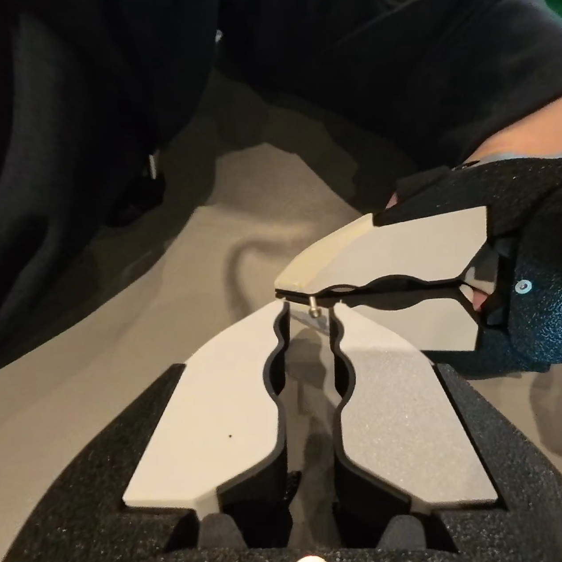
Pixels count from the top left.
Operator: Is the surface at <14, 3> more in the foreground than the surface at <67, 549>?
Robot: no
Operator: How much more distant than the surface at <383, 217> is the surface at <411, 54>, in cm? Number only.
Robot: 6.3
Operator: How far does the camera sit from the surface at <407, 376>, in cm? Number only.
Robot: 8.5
Operator: Tell me the distance from the viewpoint to the surface at <546, 213>. Report lengths in cm. Number only.
Robot: 12.0
Operator: distance camera the surface at <463, 166>
Report lengths in cm. Number only.
Robot: 12.8
